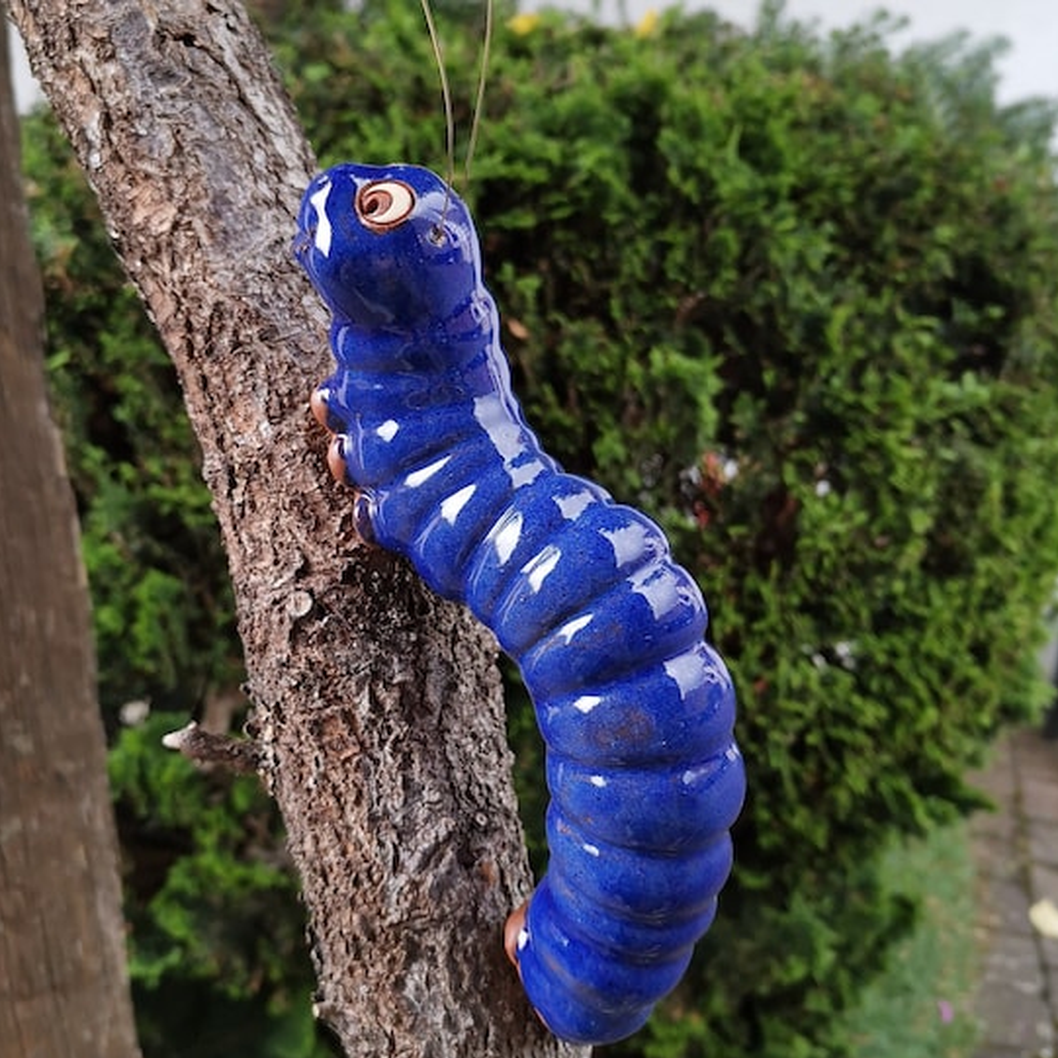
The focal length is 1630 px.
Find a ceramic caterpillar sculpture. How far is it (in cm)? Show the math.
Location: (530, 595)
Endpoints: (351, 165), (679, 978)
Span in pixels = sqrt((679 - 351)^2 + (978 - 165)^2) = 877 px
Real span: about 25.0 cm
Distance = focal length * real span / span in pixels = 1630 * 25.0 / 877 = 46.5 cm
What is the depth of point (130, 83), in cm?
54.8
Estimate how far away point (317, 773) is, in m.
0.524
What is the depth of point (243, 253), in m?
0.537
